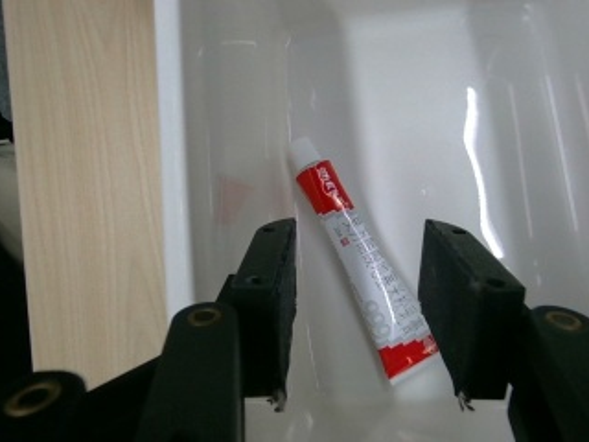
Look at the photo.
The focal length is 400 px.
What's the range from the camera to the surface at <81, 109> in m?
0.259
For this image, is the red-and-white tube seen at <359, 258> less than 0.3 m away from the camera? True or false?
true
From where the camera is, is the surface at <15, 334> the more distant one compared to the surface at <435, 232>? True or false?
true
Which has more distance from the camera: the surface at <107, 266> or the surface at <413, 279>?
surface at <107, 266>
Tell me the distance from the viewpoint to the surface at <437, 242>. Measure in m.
0.091
